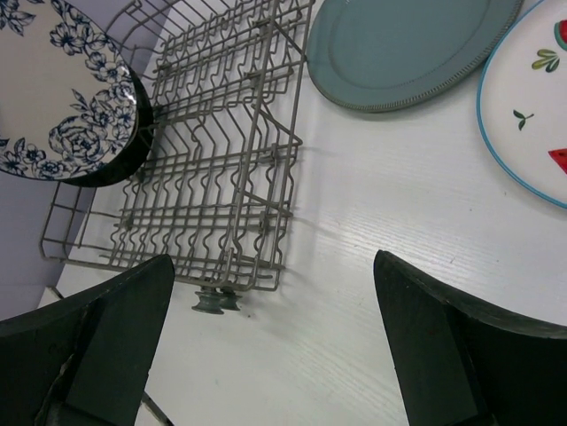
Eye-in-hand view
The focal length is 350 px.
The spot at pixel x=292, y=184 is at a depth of 0.40 metres.
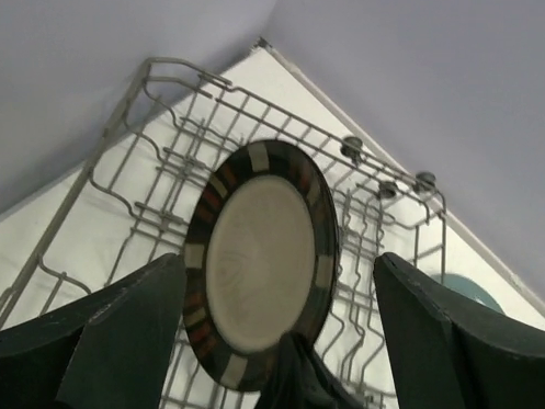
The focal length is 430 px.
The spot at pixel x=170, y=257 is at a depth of 0.14 metres.
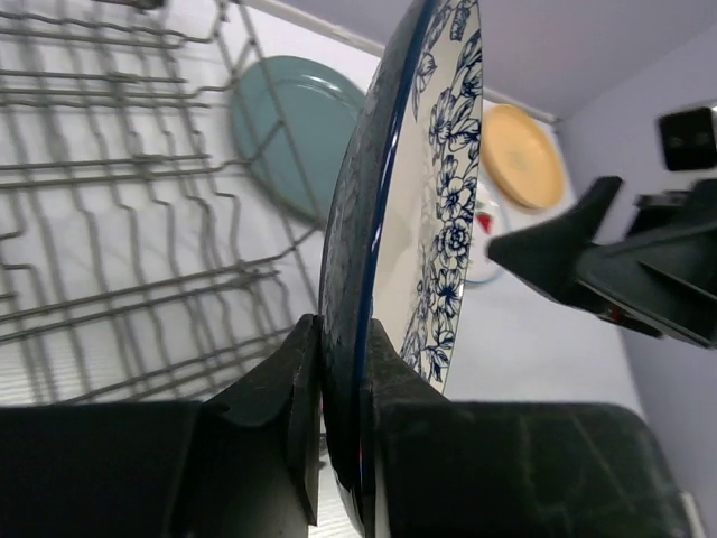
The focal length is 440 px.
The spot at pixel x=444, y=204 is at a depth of 0.26 metres.
